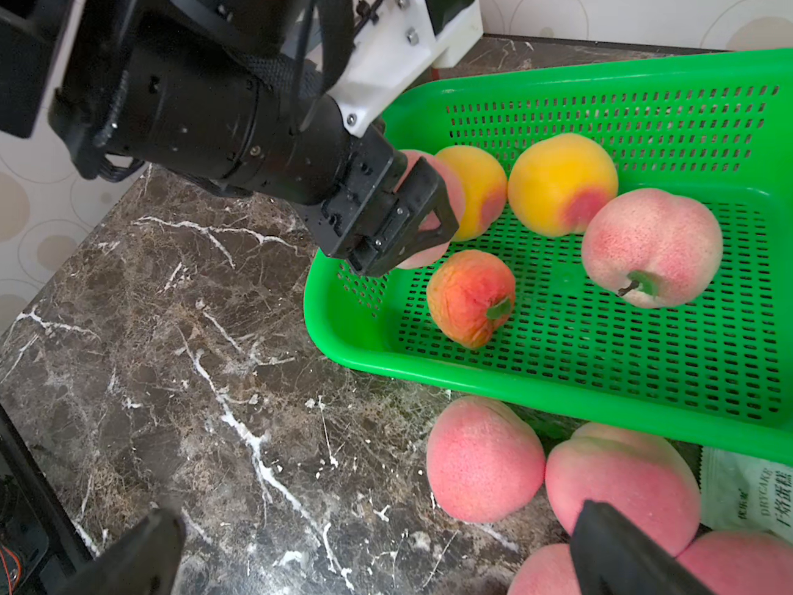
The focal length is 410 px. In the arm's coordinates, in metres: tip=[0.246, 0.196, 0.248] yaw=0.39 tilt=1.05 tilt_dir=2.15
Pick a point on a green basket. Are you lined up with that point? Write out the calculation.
Green basket: pixel (686, 70)
Going straight down, the gripper lands at: (484, 554)
Error right in the image ≈ 0.190 m
Error up in the image ≈ 0.284 m
Image right, in the arm's axes = (cos(yaw), sin(yaw)) = (cos(0.39), sin(0.39)) = (0.925, 0.380)
Image up, in the arm's axes = (-sin(yaw), cos(yaw)) = (-0.380, 0.925)
Move = error right * image right + error up * image up = 0.190 * (0.925, 0.380) + 0.284 * (-0.380, 0.925) = (0.068, 0.335) m
New position = tip + move = (0.246, 0.196) + (0.068, 0.335) = (0.314, 0.531) m
Length of the move = sqrt(0.068^2 + 0.335^2) = 0.342 m
Lined up (within 0.02 m)? 0.342 >= 0.02, so no
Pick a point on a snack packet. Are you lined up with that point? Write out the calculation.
Snack packet: pixel (787, 512)
Going straight down, the gripper lands at: (484, 554)
Error right in the image ≈ 0.178 m
Error up in the image ≈ 0.019 m
Image right, in the arm's axes = (cos(yaw), sin(yaw)) = (cos(0.39), sin(0.39)) = (0.925, 0.380)
Image up, in the arm's axes = (-sin(yaw), cos(yaw)) = (-0.380, 0.925)
Move = error right * image right + error up * image up = 0.178 * (0.925, 0.380) + 0.019 * (-0.380, 0.925) = (0.157, 0.085) m
New position = tip + move = (0.246, 0.196) + (0.157, 0.085) = (0.403, 0.281) m
Length of the move = sqrt(0.157^2 + 0.085^2) = 0.179 m
Lined up (within 0.02 m)? 0.179 >= 0.02, so no
